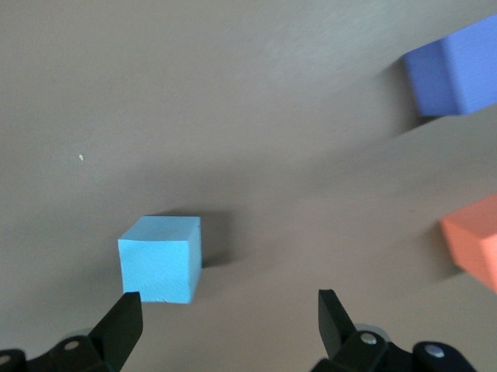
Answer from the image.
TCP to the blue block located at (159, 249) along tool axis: 0.06 metres
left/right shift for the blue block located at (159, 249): 0.06 metres left
